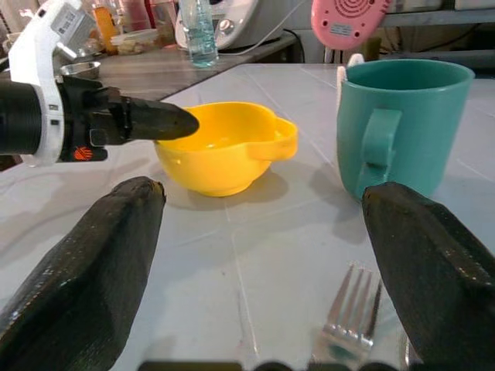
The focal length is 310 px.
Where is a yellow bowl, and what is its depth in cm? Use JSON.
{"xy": [240, 137], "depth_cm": 31.2}
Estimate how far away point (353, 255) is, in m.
0.202
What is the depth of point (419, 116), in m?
0.176
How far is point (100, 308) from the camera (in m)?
0.061
